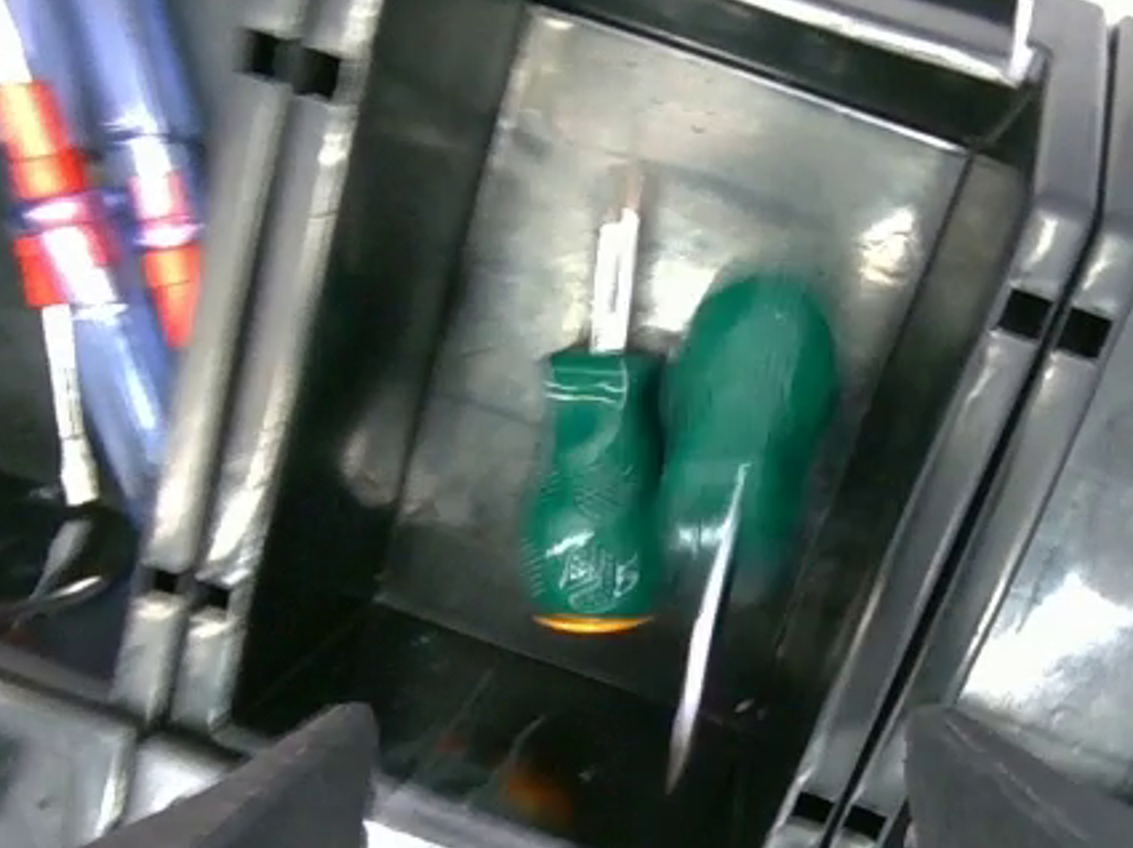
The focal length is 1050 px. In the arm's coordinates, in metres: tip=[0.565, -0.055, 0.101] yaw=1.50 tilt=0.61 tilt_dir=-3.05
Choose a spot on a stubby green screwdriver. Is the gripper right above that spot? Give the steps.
Stubby green screwdriver: at (593, 548)
Where the gripper would land: (680, 589)
Gap right in the picture ~ -0.018 m
Gap up in the picture ~ 0.010 m
Picture right, in the arm's axes = (cos(yaw), sin(yaw)) = (cos(1.50), sin(1.50)) = (0.071, 0.997)
Picture up, in the arm's axes = (-sin(yaw), cos(yaw)) = (-0.997, 0.071)
Move = gap right * picture right + gap up * picture up = -0.018 * (0.071, 0.997) + 0.010 * (-0.997, 0.071) = (-0.011, -0.017) m
Goal = tip + move = (0.565, -0.055) + (-0.011, -0.017) = (0.554, -0.072) m
Distance to move = sqrt((-0.011)**2 + (-0.017)**2) = 0.02025 m
Lined up (within 0.02 m)? 0.02025 >= 0.02, so no
